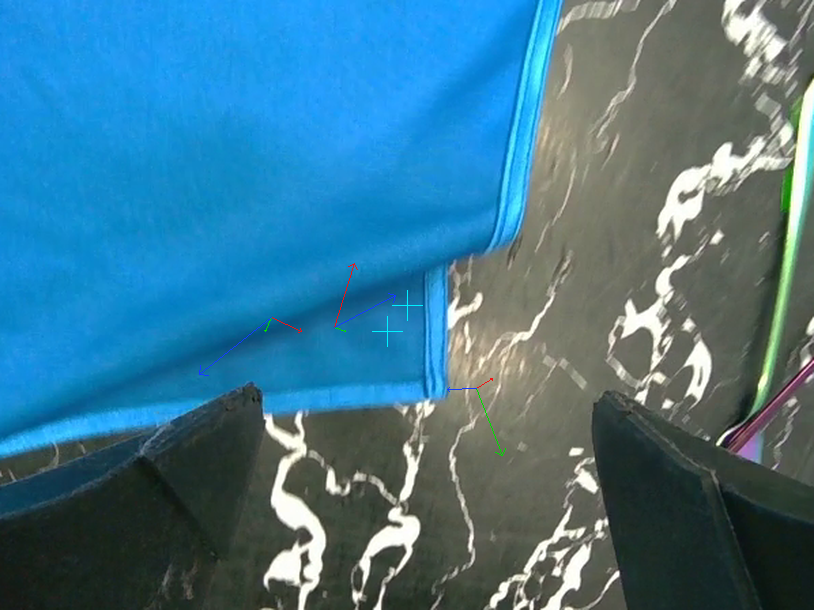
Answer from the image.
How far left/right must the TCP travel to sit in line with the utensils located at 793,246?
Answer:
Right 154 mm
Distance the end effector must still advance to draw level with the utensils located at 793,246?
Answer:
105 mm
